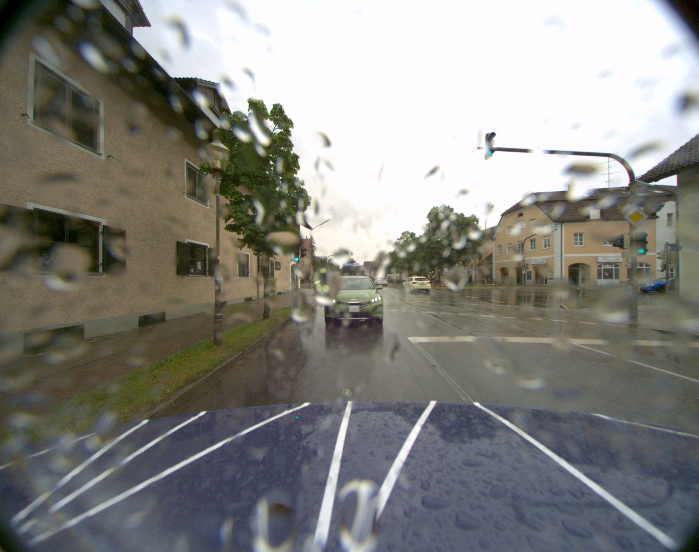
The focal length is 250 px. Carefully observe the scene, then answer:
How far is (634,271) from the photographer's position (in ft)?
108

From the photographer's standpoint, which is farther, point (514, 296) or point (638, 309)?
point (514, 296)

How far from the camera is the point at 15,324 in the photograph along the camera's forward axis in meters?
4.46

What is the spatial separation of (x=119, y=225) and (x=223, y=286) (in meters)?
5.08

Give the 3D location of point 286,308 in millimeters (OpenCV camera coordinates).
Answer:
(-3157, 1452, 12095)

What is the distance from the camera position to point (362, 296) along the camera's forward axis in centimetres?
733

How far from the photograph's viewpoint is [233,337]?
6341mm

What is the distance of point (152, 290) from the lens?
7.43 meters

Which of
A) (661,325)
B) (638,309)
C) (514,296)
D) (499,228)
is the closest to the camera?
(661,325)

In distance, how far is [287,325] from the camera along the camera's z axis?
26.9 ft

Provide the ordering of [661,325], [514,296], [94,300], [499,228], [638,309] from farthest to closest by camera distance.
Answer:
[499,228] → [514,296] → [638,309] → [661,325] → [94,300]

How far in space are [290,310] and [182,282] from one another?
4.12 m

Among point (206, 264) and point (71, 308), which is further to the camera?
point (206, 264)

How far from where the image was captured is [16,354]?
176 inches

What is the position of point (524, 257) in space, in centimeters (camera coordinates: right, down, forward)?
(2091, -258, 2959)

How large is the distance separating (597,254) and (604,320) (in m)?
28.3

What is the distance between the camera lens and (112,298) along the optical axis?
6.20 meters

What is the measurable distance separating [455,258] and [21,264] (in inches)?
1574

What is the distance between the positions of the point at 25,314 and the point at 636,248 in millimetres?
46320

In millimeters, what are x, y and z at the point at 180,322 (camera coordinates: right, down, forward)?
(-5769, 1479, 8324)

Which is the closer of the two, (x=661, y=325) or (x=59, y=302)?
(x=59, y=302)

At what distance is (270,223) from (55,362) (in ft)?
16.4

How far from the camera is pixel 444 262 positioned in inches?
1559
